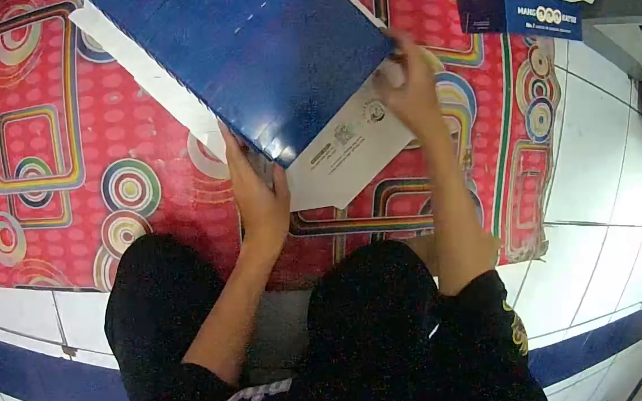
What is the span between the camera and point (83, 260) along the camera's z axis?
16.99 inches

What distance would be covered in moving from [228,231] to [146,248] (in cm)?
11.8

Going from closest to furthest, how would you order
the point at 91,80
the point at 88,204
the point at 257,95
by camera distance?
the point at 257,95, the point at 91,80, the point at 88,204

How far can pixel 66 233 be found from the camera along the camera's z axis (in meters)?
0.420

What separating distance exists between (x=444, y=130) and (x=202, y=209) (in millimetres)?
325

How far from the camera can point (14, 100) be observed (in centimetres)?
34.6

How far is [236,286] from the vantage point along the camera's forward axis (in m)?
0.374

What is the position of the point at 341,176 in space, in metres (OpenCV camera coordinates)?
(0.029, -0.033, 0.484)

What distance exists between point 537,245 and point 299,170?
467mm

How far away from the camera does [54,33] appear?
33.9cm

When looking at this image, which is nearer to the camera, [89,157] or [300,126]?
[300,126]

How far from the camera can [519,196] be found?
0.553 meters

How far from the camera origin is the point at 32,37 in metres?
0.330

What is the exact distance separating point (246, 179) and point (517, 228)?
1.562 feet

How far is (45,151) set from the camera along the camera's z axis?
14.99 inches

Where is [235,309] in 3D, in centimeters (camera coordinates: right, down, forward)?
(-9.3, 12.1, 36.7)

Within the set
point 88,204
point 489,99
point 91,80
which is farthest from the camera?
point 489,99

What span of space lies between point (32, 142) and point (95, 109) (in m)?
0.121

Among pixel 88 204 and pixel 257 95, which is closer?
pixel 257 95

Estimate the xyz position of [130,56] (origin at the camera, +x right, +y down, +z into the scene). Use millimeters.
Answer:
(-242, -189, 376)

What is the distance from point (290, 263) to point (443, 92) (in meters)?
0.331

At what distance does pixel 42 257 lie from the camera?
16.21 inches
